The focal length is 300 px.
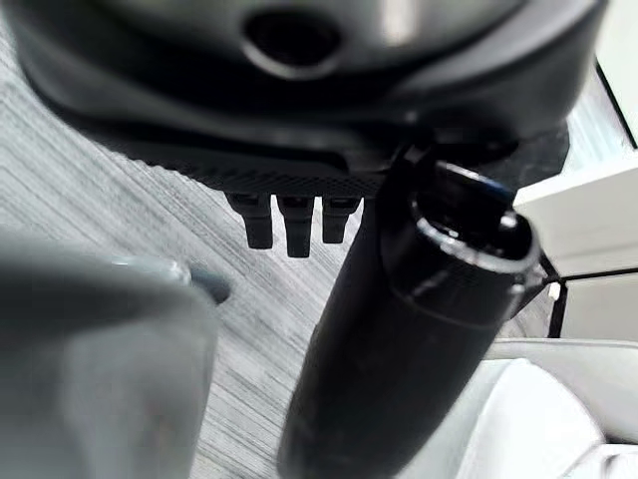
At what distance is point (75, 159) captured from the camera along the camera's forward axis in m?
0.489

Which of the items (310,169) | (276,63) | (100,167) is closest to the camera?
(276,63)

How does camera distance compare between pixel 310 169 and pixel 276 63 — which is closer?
pixel 276 63

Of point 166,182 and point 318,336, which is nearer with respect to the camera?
point 318,336

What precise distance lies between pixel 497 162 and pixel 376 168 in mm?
25

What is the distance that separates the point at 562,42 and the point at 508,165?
0.023 meters

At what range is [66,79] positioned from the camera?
0.050 meters

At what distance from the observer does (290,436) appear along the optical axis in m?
0.095

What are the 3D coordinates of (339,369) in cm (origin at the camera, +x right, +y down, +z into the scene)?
(0.2, 3.0, 7.6)

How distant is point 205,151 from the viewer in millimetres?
63

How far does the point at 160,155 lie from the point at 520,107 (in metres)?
0.072

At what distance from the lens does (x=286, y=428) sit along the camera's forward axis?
99 mm

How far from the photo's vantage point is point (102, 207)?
1.628 feet

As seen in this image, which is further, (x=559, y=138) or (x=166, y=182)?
(x=166, y=182)

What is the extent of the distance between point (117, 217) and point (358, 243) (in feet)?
1.865

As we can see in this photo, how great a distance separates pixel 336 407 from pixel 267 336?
563 mm

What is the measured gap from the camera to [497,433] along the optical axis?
41.9 cm

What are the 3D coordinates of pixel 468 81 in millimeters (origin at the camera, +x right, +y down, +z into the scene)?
(22, -28, 50)

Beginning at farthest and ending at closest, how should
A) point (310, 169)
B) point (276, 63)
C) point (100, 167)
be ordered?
point (100, 167) → point (310, 169) → point (276, 63)

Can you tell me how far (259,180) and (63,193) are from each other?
574 millimetres

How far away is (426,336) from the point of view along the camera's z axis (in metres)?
0.063

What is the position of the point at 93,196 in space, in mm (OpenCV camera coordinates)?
(-390, -89, 493)

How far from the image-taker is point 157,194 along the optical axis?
21.21 inches
